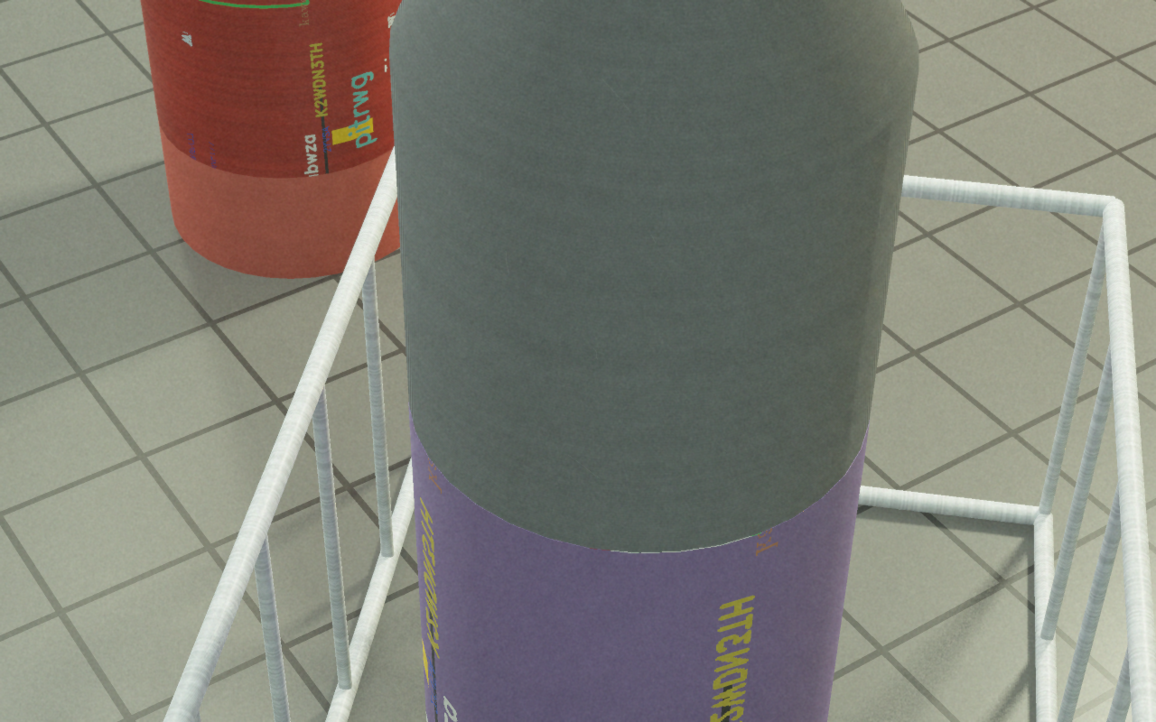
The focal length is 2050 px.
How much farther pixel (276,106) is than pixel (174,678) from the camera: 8cm.
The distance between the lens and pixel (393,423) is 61cm.
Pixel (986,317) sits 65cm from the camera.
